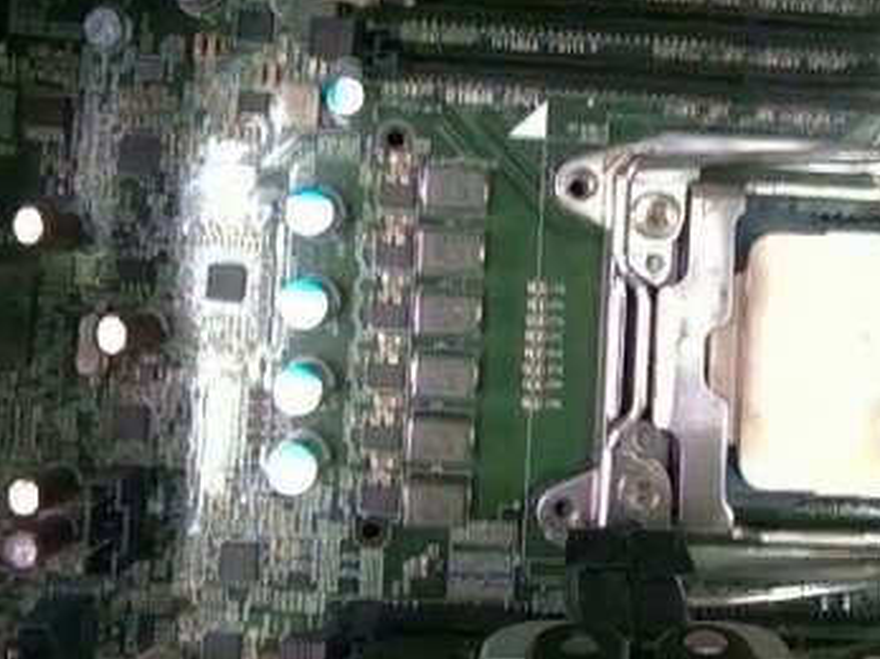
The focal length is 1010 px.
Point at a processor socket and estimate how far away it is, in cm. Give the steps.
Pixel: (838, 351)
Endpoints: (822, 589), (838, 146)
Size in pixels = sqrt((838 - 822)**2 + (589 - 146)**2) = 443 px
True size ~ 7.7 cm
Distance = focal length * true size / size in pixels = 1010 * 7.7 / 443 = 17.6 cm
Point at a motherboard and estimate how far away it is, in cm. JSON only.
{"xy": [440, 198], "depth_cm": 16.9}
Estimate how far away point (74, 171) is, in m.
0.17
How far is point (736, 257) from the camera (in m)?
0.17
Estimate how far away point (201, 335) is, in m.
0.17
